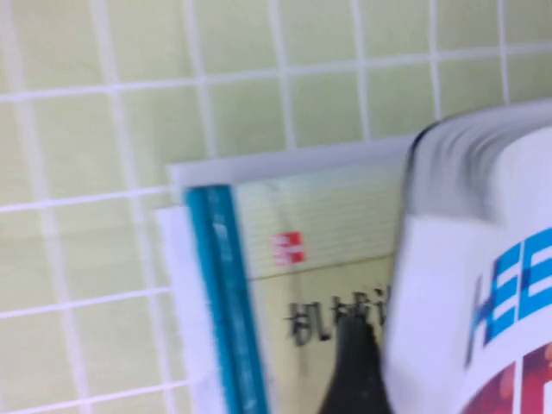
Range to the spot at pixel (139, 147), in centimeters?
27.5 cm

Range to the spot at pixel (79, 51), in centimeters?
26.7 cm

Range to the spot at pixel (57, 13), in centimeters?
26.2 cm

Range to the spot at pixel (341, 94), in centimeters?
29.4 cm

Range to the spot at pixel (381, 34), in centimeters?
30.1 cm

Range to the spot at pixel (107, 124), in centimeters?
27.2 cm

